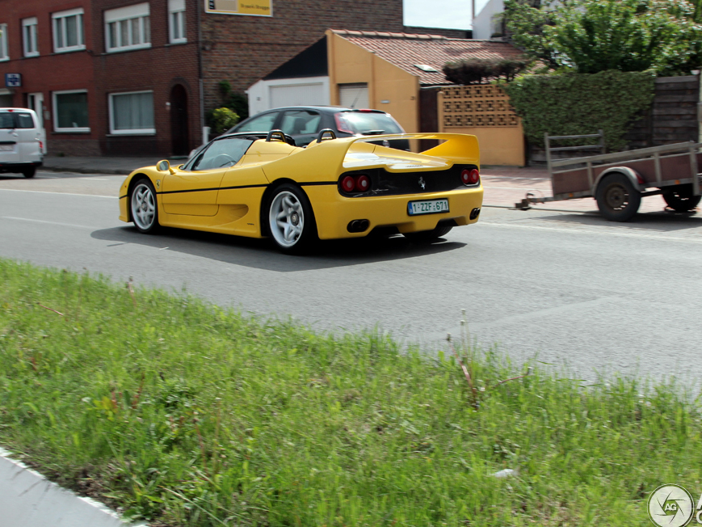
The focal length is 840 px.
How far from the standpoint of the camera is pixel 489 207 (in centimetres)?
1358

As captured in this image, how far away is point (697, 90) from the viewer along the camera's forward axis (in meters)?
18.2

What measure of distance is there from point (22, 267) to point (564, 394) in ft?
17.5

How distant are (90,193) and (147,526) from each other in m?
16.2

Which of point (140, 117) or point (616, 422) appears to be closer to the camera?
point (616, 422)

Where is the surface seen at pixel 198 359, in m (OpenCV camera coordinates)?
(-0.79, 0.50, 4.34)

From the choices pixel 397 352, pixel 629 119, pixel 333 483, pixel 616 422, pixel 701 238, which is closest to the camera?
pixel 333 483

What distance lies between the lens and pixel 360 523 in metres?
2.68

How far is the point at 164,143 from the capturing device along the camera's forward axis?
32962mm

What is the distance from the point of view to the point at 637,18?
19.6 meters

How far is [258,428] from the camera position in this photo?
341 centimetres

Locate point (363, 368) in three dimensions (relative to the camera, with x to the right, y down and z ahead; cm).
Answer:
(7, 53, 424)

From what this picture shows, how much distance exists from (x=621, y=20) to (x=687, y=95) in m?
2.45

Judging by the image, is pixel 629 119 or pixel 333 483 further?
pixel 629 119

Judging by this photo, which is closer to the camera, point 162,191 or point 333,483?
point 333,483

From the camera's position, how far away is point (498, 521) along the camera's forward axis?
2640 mm

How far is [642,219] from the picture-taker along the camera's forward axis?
1154cm

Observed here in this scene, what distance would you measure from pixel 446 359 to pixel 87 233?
303 inches

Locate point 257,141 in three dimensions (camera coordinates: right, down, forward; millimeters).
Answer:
(-1041, -1360, 9292)

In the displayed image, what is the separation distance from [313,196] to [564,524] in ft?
19.2

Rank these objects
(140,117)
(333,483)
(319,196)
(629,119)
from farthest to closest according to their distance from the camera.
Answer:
(140,117) > (629,119) > (319,196) > (333,483)

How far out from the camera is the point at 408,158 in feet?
27.7

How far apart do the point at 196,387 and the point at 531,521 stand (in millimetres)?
1806
